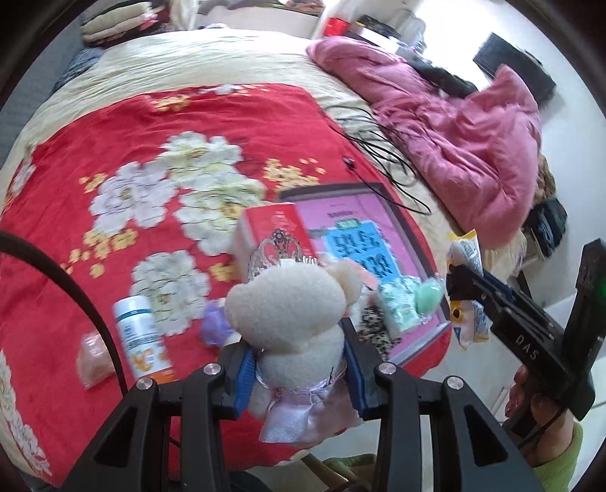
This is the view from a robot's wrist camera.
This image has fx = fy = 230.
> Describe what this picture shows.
Seen from above, a black gripper is in front of a bed with a red floral blanket and assorted small items on it, while a second gripper is held by a person at the right.
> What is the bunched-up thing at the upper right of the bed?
It is a pink quilt.
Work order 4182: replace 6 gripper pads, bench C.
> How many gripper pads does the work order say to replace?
6 gripper pads
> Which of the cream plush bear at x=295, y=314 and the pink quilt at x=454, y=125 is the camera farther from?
pink quilt
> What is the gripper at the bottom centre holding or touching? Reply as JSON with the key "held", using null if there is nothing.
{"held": "cream plush bear wearing a tiara"}
